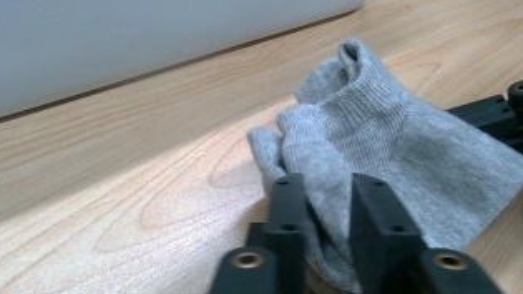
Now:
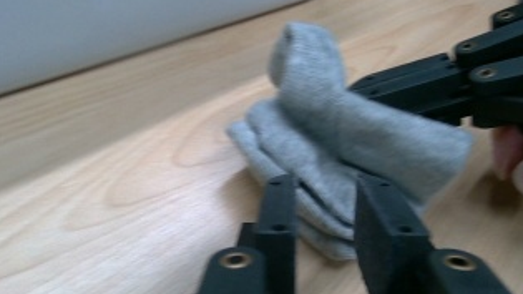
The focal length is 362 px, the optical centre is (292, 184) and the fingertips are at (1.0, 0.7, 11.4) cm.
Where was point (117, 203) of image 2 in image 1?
[149, 224]
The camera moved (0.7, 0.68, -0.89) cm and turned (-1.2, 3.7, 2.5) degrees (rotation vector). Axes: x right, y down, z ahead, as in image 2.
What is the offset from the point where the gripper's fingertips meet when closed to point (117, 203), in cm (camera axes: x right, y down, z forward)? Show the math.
Same point in image 1: (149, 224)
Lens distortion: small
With the camera's turn undone = (149, 224) rotated by (1.2, -3.7, -2.5) degrees = (123, 224)
Shift in y = 224 - 203 = 21 px
Pixels from centre = 224 - 184 = 40 px
Depth = (focal length * move down - pixels from centre * move ahead) / shift = (362 * 0.68 - 40 * (-0.89)) / 21 = (246.16 - (-35.6)) / 21 = 281.76 / 21 = 13.4 cm
Right of the camera = (x - centre x) * depth / focal length = (117 - 292) * 13.4 / 362 = -6.5 cm
Down from the camera = (y - centre y) * depth / focal length = (203 - 184) * 13.4 / 362 = 0.7 cm
From the fingertips = (right, down, depth) - fingertips = (-6.5, 0.7, 13.4) - (1.0, 0.7, 11.4) = (-7.5, 0.0, 2.0) cm
Between the fingers? no
